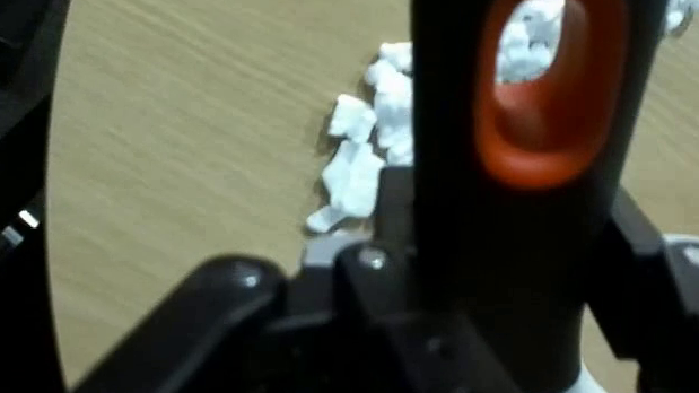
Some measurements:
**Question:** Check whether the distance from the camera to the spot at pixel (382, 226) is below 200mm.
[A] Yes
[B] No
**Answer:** [A]

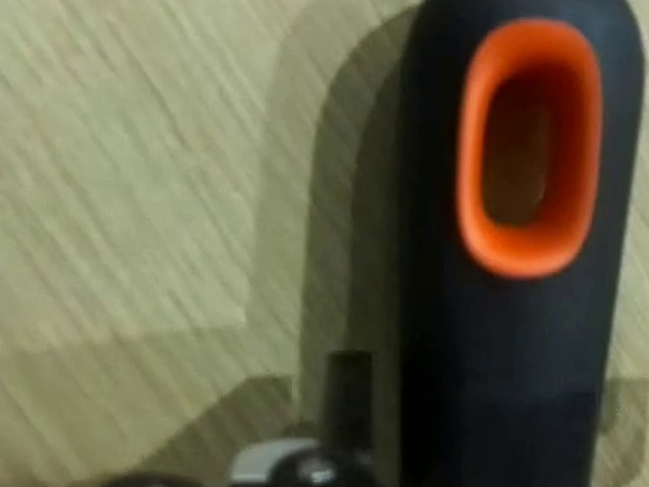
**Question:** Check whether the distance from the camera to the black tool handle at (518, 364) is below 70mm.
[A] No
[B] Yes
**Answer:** [A]

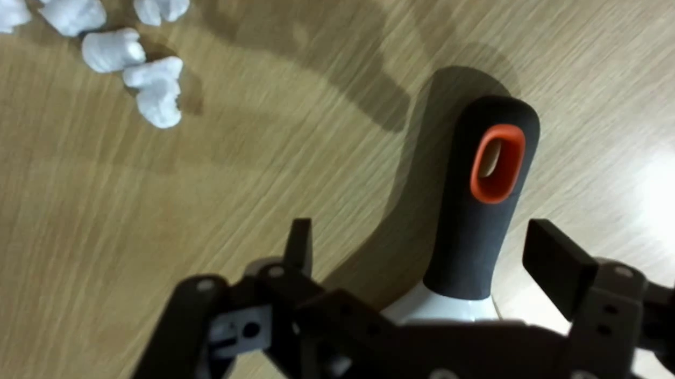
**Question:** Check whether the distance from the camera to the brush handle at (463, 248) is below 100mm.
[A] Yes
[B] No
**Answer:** [B]

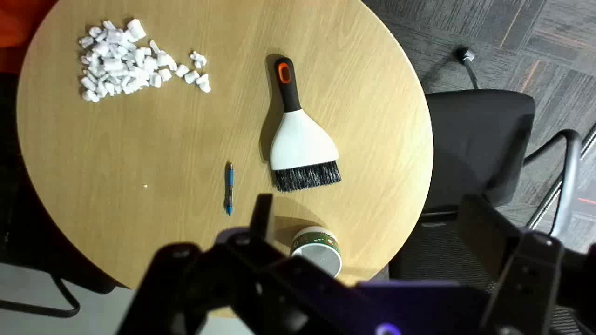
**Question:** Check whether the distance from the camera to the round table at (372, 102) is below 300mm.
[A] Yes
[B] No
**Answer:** [B]

